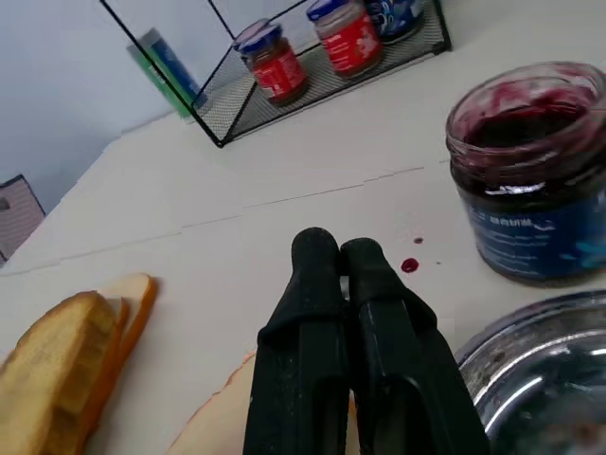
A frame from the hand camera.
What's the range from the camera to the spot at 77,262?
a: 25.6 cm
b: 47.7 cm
b: 47.7 cm
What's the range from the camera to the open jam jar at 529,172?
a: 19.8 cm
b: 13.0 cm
b: 13.0 cm
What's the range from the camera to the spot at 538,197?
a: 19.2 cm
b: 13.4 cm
b: 13.4 cm
